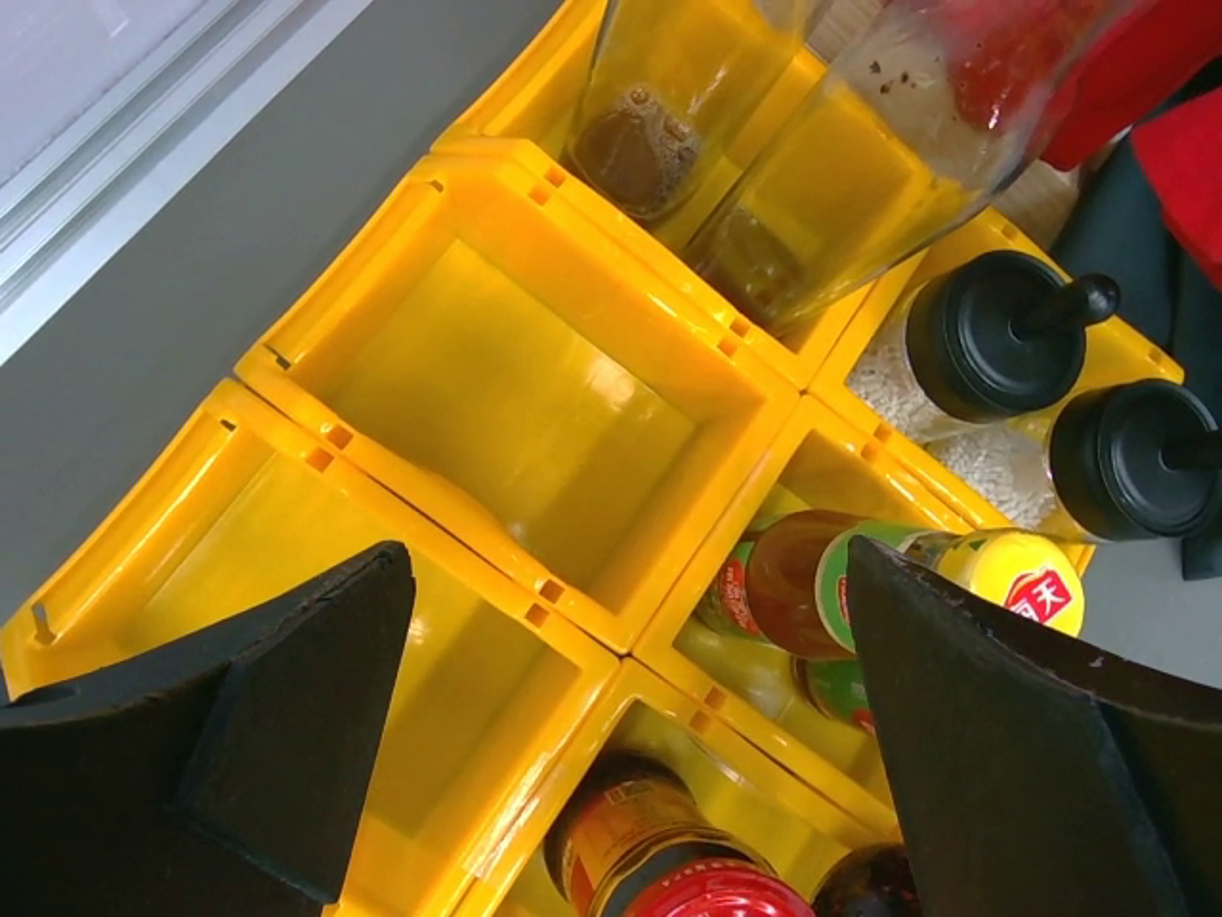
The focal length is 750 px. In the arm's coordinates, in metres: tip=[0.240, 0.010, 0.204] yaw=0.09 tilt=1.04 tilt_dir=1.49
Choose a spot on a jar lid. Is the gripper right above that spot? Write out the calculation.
Jar lid: pixel (999, 325)
Going straight down, the gripper lands at: (543, 561)
Offset right in the picture ≈ 0.158 m
Offset up in the picture ≈ 0.083 m
Picture right, in the arm's axes = (cos(yaw), sin(yaw)) = (cos(0.09), sin(0.09)) = (0.996, 0.090)
Picture up, in the arm's axes = (-sin(yaw), cos(yaw)) = (-0.090, 0.996)
Move = offset right × picture right + offset up × picture up = 0.158 × (0.996, 0.090) + 0.083 × (-0.090, 0.996) = (0.150, 0.097) m
Target = tip + move = (0.240, 0.010) + (0.150, 0.097) = (0.390, 0.107) m
Distance to move = √(0.150² + 0.097²) = 0.179 m
Lined up (within 0.02 m)? 0.179 ≥ 0.02, so no
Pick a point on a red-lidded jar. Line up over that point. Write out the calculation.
Red-lidded jar: pixel (631, 849)
Going straight down, the gripper lands at: (543, 561)
Offset right in the picture ≈ 0.023 m
Offset up in the picture ≈ -0.087 m
Picture right, in the arm's axes = (cos(yaw), sin(yaw)) = (cos(0.09), sin(0.09)) = (0.996, 0.090)
Picture up, in the arm's axes = (-sin(yaw), cos(yaw)) = (-0.090, 0.996)
Move = offset right × picture right + offset up × picture up = 0.023 × (0.996, 0.090) + (-0.087) × (-0.090, 0.996) = (0.031, -0.085) m
Target = tip + move = (0.240, 0.010) + (0.031, -0.085) = (0.271, -0.075) m
Distance to move = √(0.031² + (-0.085)²) = 0.090 m
Lined up before the move (within 0.02 m)? 0.090 ≥ 0.02, so no
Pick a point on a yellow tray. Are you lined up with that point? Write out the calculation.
Yellow tray: pixel (249, 507)
Going straight down, the gripper lands at: (543, 561)
Offset right in the picture ≈ -0.112 m
Offset up in the picture ≈ 0.023 m
Picture right, in the arm's axes = (cos(yaw), sin(yaw)) = (cos(0.09), sin(0.09)) = (0.996, 0.090)
Picture up, in the arm's axes = (-sin(yaw), cos(yaw)) = (-0.090, 0.996)
Move = offset right × picture right + offset up × picture up = -0.112 × (0.996, 0.090) + 0.023 × (-0.090, 0.996) = (-0.114, 0.013) m
Target = tip + move = (0.240, 0.010) + (-0.114, 0.013) = (0.126, 0.023) m
Distance to move = √((-0.114)² + 0.013²) = 0.115 m
Lined up (within 0.02 m)? 0.115 ≥ 0.02, so no
